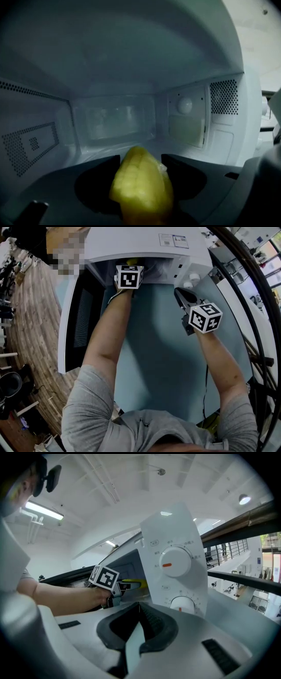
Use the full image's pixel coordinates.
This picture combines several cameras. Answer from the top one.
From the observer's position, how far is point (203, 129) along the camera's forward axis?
127 mm

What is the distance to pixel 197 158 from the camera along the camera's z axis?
0.132 meters

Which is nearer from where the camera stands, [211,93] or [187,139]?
[211,93]

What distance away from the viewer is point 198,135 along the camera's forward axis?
13.8cm

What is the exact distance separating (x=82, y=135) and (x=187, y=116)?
0.297m

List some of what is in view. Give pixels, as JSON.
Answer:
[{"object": "corn", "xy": [140, 198]}]

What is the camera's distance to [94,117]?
0.218m

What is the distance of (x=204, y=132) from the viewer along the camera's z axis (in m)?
0.124

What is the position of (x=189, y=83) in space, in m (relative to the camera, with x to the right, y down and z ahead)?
(0.110, -0.068, 0.156)

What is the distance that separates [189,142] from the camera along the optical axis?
6.19 inches

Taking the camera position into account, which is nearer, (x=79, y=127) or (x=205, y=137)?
(x=205, y=137)

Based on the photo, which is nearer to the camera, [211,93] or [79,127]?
[211,93]

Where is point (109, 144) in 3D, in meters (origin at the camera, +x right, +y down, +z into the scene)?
(-0.100, 0.102, 0.229)

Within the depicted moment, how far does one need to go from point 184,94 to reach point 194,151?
0.457 feet

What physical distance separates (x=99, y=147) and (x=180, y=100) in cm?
27.6

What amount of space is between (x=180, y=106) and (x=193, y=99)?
0.133 feet

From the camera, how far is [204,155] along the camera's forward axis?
0.386ft

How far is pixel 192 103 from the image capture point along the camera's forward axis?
153 millimetres
